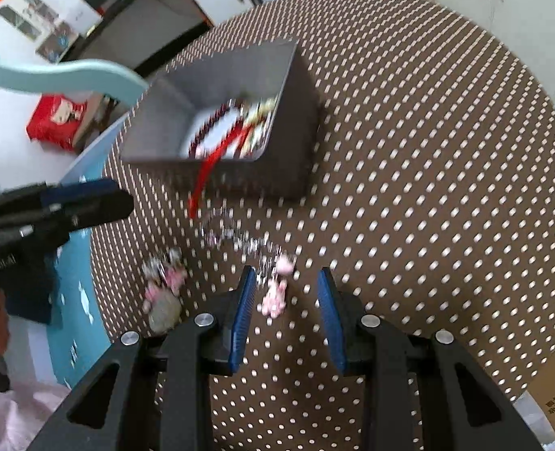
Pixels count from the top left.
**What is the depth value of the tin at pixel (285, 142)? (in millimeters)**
136 millimeters

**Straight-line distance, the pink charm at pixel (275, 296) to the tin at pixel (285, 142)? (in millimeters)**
98 millimeters

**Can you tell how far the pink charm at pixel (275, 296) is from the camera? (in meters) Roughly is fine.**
0.16 meters

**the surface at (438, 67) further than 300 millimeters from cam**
nope

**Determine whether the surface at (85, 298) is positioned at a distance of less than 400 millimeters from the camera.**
nope

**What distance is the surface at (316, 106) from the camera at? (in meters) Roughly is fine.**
0.17 meters

